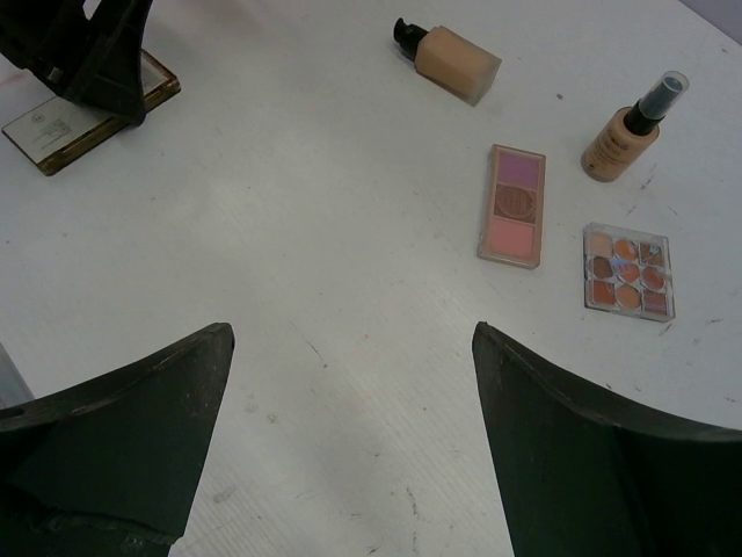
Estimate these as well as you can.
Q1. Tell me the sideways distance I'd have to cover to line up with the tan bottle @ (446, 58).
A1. Relative to the jaws, the side-to-side position of the tan bottle @ (446, 58) is 6.9 cm right.

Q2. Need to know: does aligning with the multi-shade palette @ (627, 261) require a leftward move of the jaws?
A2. No

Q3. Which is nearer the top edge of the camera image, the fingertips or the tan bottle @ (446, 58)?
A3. The tan bottle @ (446, 58) is nearer the top of the camera image than the fingertips.

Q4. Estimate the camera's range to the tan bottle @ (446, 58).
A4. The distance between the camera and the tan bottle @ (446, 58) comes out to 38.9 cm.

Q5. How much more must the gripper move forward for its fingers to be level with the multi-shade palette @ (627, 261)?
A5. To be level with the multi-shade palette @ (627, 261), the gripper must still advance 15.9 cm.

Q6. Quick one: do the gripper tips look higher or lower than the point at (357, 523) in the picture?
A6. In the picture, the gripper tips appear higher than the point at (357, 523).

